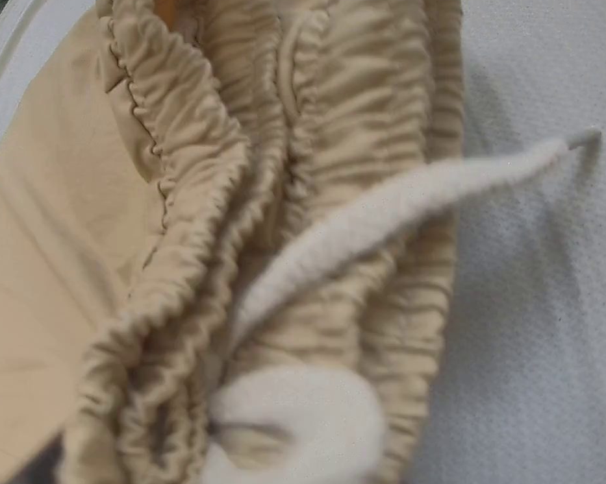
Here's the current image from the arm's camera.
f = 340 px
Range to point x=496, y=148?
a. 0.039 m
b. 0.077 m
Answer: b
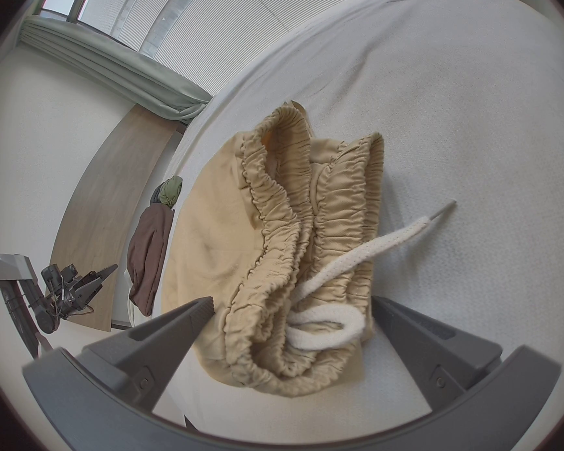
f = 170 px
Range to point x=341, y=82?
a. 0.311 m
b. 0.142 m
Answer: b
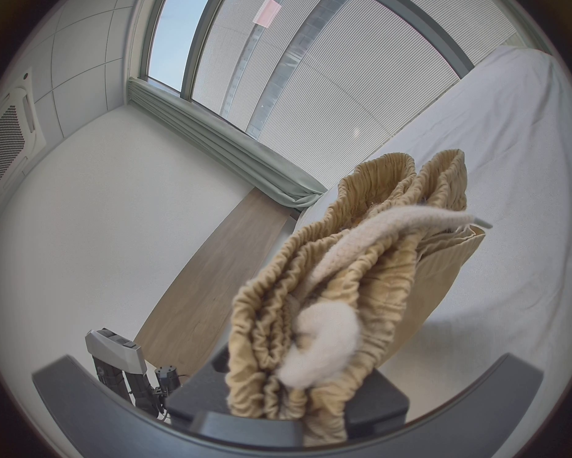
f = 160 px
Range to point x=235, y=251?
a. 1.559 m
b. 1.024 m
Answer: b
